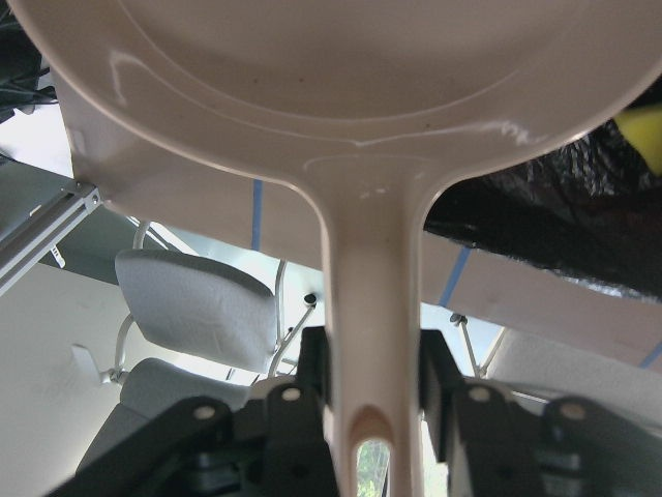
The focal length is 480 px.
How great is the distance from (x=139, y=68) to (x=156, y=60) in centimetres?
1.1

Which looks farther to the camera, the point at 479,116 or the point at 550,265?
the point at 550,265

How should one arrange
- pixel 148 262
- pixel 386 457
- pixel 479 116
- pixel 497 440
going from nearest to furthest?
pixel 497 440 < pixel 386 457 < pixel 479 116 < pixel 148 262

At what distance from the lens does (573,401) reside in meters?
0.10

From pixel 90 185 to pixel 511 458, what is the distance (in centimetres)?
64.0

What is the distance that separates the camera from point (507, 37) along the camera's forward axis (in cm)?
17.8

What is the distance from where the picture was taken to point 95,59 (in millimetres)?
149

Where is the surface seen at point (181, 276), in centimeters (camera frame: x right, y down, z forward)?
(-43.6, 8.4, 135.3)

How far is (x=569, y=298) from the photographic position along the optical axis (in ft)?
1.81

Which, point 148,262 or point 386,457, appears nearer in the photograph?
point 386,457

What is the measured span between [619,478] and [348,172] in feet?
0.35

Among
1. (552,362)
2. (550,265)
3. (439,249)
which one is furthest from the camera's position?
(552,362)

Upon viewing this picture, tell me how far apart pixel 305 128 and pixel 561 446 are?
131 mm

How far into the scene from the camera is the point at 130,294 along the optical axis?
1450 millimetres

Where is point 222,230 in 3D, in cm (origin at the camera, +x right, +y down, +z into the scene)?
(-14.1, -2.1, 59.8)

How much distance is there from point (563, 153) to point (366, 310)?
34.4 cm

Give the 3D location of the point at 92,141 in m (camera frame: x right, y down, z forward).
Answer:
(-0.288, -0.125, 0.566)

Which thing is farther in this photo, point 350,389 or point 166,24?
point 166,24

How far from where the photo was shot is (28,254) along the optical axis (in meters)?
0.59

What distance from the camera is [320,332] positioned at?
0.15 metres

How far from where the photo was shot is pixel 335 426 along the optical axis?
0.14m

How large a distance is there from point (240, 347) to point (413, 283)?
55.00 inches

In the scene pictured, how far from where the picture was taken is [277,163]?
159 millimetres
